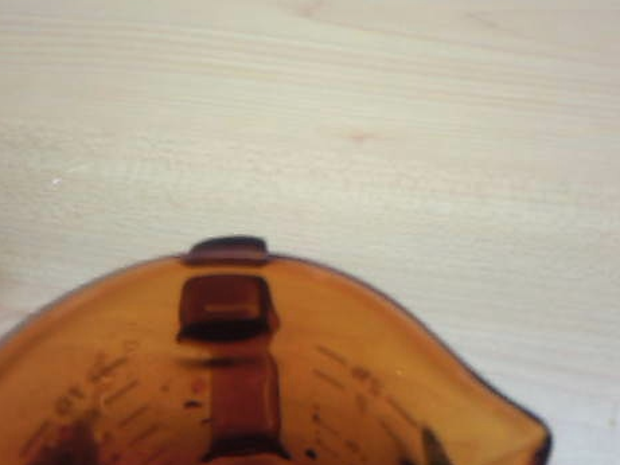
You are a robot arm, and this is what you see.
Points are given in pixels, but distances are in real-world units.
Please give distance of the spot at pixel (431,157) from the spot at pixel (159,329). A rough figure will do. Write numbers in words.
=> thirteen centimetres
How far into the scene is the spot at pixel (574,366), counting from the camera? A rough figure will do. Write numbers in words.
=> fourteen centimetres
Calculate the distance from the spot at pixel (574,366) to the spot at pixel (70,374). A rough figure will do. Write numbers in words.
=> eleven centimetres
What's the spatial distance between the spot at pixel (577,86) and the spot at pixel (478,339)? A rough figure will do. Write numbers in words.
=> eleven centimetres
